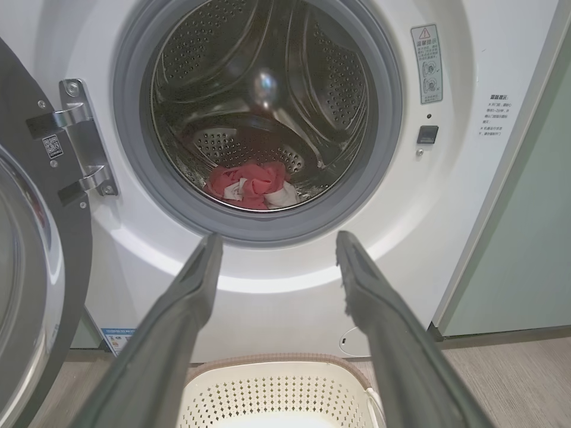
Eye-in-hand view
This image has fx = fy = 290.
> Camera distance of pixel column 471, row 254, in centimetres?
Close to 46.0 centimetres.
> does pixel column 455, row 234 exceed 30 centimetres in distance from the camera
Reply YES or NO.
YES
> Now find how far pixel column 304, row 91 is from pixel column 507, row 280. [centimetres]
Just about 51.6 centimetres.
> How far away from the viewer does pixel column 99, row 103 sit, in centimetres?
Roughly 31.7 centimetres from the viewpoint.
